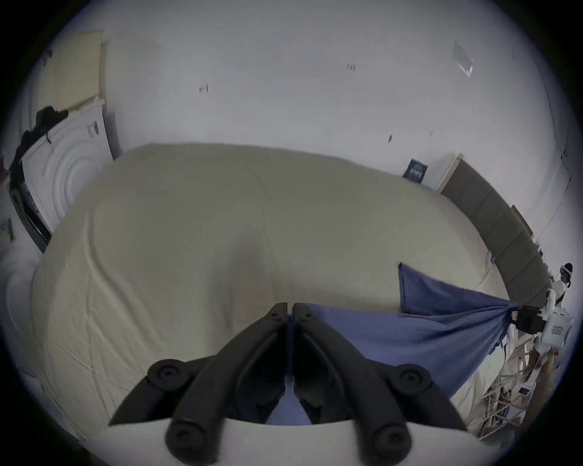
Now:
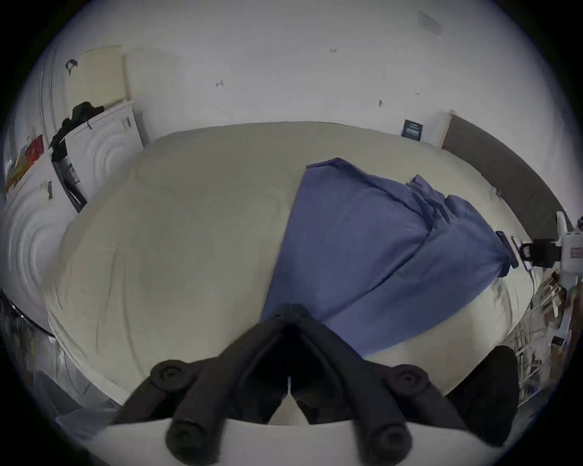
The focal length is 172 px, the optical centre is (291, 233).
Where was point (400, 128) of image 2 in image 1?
[403, 169]
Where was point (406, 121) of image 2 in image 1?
[412, 161]
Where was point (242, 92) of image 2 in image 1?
[230, 105]
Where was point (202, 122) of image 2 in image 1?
[179, 135]
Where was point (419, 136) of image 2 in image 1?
[421, 179]
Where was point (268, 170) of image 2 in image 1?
[253, 280]
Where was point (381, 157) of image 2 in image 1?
[389, 234]
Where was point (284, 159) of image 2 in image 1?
[274, 251]
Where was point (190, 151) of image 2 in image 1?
[153, 199]
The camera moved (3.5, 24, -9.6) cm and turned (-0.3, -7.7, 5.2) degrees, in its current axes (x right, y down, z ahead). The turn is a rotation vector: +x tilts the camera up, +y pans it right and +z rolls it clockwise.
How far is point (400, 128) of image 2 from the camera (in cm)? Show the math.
In image 1: (403, 169)
Lens distortion: too large to triangulate
Estimated depth ≈ 89.9 cm
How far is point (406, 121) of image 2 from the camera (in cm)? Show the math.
In image 1: (412, 161)
Lens distortion: too large to triangulate
Estimated depth ≈ 85.2 cm
